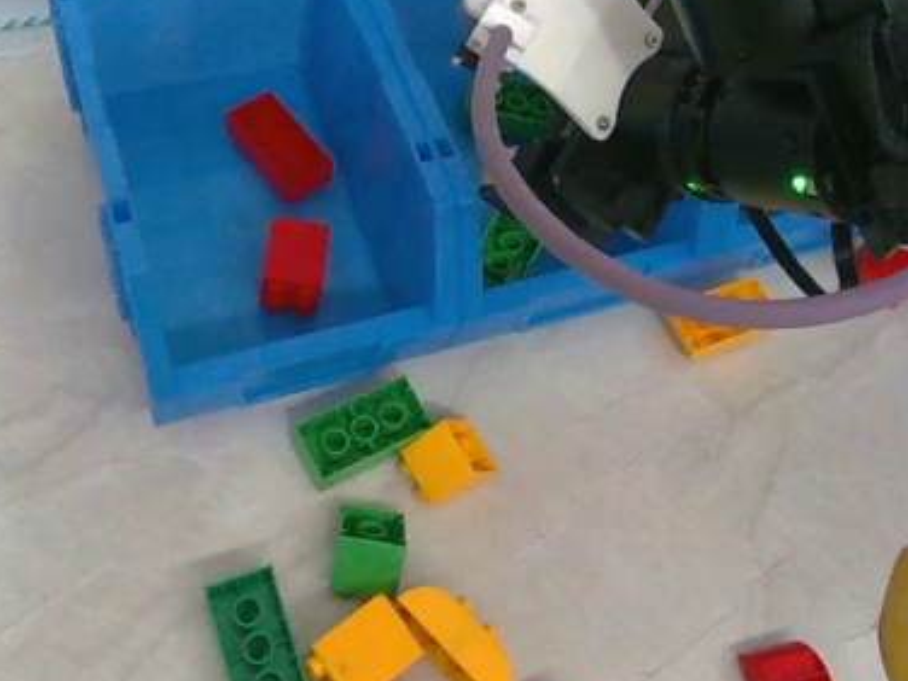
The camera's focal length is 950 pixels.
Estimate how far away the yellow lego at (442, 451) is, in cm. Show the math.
Real size: about 3.2 cm
Edges: (430, 430), (464, 489)
Apparent size = sqrt((464 - 430)^2 + (489 - 430)^2) = 68 px
Depth = focal length * real size / apparent size = 950 * 3.2 / 68 = 44.7 cm
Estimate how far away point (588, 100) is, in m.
0.38
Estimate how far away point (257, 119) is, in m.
0.56
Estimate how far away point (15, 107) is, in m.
0.56
